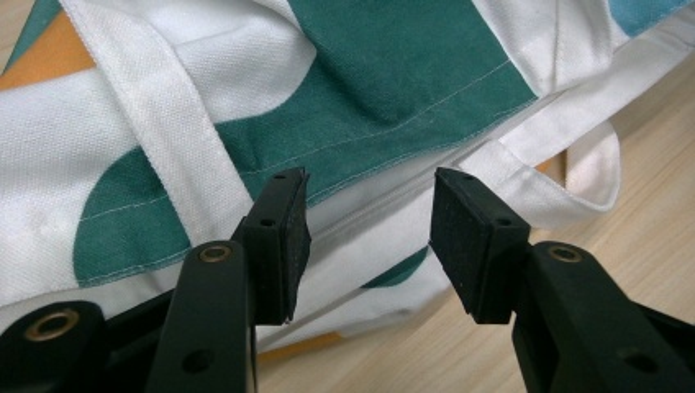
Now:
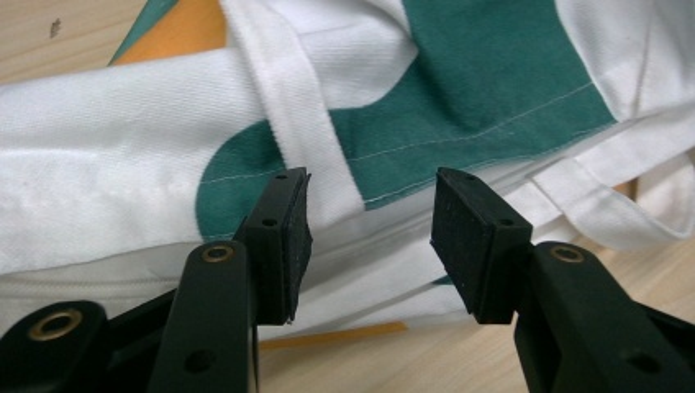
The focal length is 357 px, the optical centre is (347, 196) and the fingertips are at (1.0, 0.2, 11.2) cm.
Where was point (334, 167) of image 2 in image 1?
[228, 185]
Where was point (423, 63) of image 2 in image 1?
[323, 59]
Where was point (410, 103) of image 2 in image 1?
[319, 103]
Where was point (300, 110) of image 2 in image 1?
[179, 129]
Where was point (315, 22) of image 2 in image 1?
[202, 28]
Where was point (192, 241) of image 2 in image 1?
[64, 289]
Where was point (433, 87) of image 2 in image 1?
[340, 84]
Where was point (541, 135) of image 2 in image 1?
[462, 120]
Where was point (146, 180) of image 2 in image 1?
[13, 226]
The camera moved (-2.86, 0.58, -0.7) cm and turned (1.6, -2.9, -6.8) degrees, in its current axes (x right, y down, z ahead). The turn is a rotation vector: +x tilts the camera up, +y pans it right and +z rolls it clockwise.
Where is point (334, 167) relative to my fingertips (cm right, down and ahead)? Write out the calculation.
In image 1: (228, 185)
Lens distortion: small
With the camera's turn undone = (228, 185) rotated by (-1.6, 2.9, 6.8) degrees = (249, 182)
Shift in x = 249 - 334 = -85 px
Pixels from centre = 249 - 347 = -98 px
Depth = (focal length * move right - pixels from centre * move ahead) / shift = (357 * (-2.86) - (-98) * (-0.7)) / (-85) = (-1021.02 - 68.6) / (-85) = -1089.62 / (-85) = 12.8 cm
Right of the camera = (x - centre x) * depth / focal length = (334 - 347) * 12.8 / 357 = -0.5 cm
Down from the camera = (y - centre y) * depth / focal length = (167 - 196) * 12.8 / 357 = -1.0 cm
From the fingertips = (right, down, depth) - fingertips = (-0.5, -1.0, 12.8) - (1.0, 0.2, 11.2) = (-1.5, -1.2, 1.6) cm
Is that point where the fingertips would close? no
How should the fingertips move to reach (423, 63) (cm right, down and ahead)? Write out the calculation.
In image 1: (323, 59)
Lens distortion: small
With the camera's turn undone = (323, 59) rotated by (-1.6, 2.9, 6.8) degrees = (357, 70)
Shift in x = 357 - 423 = -66 px
Pixels from centre = 357 - 347 = 10 px
Depth = (focal length * move right - pixels from centre * move ahead) / shift = (357 * (-2.86) - 10 * (-0.7)) / (-66) = (-1021.02 - (-7)) / (-66) = -1014.02 / (-66) = 15.4 cm
Right of the camera = (x - centre x) * depth / focal length = (423 - 347) * 15.4 / 357 = 3.3 cm
Down from the camera = (y - centre y) * depth / focal length = (63 - 196) * 15.4 / 357 = -5.7 cm
From the fingertips = (right, down, depth) - fingertips = (3.3, -5.7, 15.4) - (1.0, 0.2, 11.2) = (2.3, -5.9, 4.2) cm
Is that point where the fingertips would close? no
